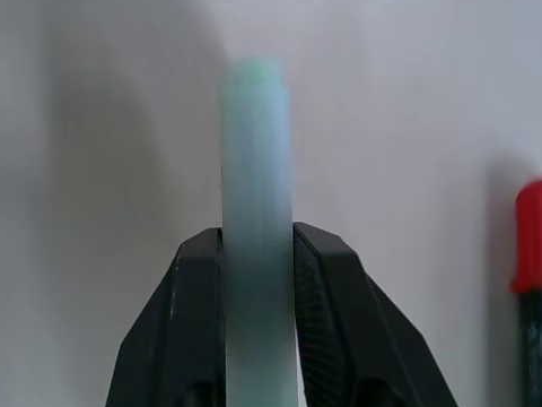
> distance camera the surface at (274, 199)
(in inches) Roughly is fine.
4 inches
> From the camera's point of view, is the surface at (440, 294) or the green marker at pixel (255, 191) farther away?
the surface at (440, 294)
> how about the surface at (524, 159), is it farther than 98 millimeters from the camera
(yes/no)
yes
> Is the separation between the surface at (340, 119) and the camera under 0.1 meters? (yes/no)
no
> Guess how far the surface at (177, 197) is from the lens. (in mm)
138 millimeters
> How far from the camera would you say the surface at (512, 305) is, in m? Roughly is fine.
0.13 meters
